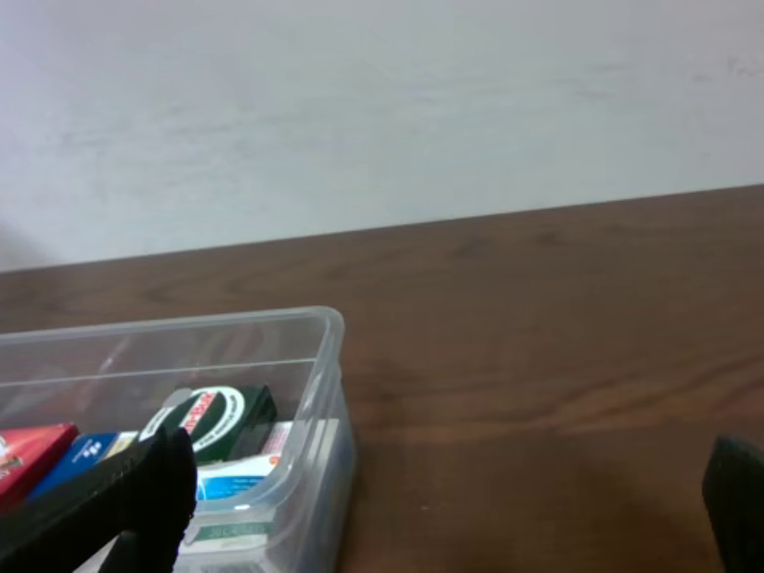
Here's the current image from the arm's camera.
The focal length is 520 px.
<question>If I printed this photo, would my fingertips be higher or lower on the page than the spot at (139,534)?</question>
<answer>In the photo, the fingertips appear higher than the spot at (139,534).</answer>
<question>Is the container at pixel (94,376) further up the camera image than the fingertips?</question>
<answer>Yes.</answer>
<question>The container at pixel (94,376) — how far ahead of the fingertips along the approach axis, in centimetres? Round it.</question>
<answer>Around 19 centimetres forward.</answer>
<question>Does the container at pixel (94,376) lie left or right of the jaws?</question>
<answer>The answer is left.</answer>
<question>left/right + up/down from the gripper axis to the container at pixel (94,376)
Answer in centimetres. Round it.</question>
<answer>Move 22 centimetres left and 11 centimetres down.</answer>
